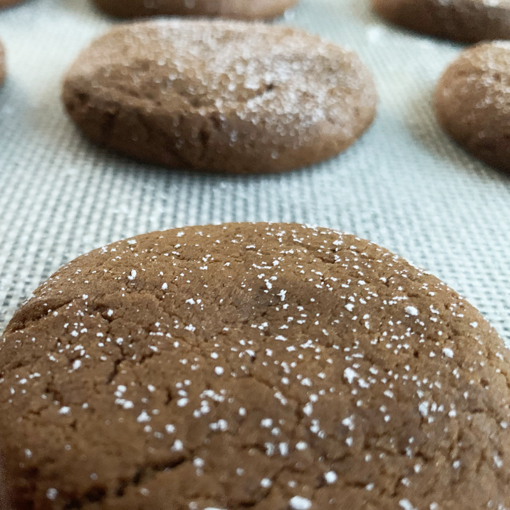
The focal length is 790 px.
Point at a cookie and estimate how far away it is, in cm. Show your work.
Position in the image: (220, 96)
Endpoints: (65, 88), (373, 104)
Size in the image = √((373 − 65)² + (104 − 88)²) = 308 px
Actual size ≈ 6.3 cm
Distance = focal length × actual size / size in the image = 790 × 6.3 / 308 = 16.2 cm
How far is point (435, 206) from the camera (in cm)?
15.7
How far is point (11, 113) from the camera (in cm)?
17.5
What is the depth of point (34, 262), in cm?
14.1
